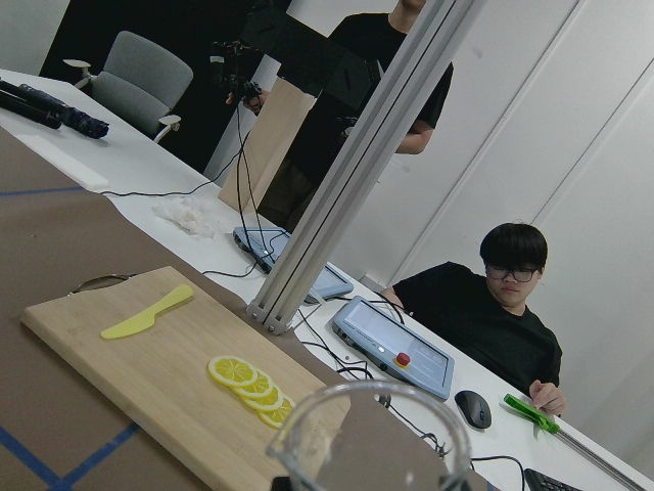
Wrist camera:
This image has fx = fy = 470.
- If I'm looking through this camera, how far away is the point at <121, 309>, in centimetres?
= 56.1
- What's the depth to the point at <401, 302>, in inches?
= 63.8
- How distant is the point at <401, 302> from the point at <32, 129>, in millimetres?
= 1181
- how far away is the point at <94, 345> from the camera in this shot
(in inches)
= 19.3
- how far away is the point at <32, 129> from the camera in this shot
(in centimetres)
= 114.2
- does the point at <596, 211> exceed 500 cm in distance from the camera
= no
